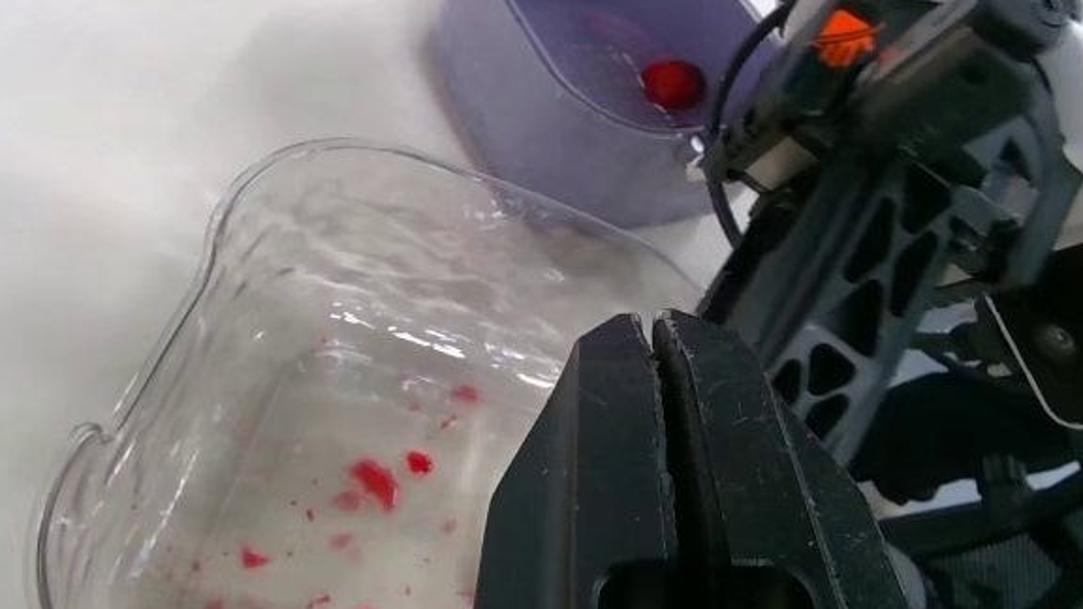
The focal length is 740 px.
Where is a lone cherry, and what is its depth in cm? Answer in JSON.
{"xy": [672, 81], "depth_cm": 38.4}
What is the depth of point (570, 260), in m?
0.317
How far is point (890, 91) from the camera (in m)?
0.119
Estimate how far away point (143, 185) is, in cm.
25.4
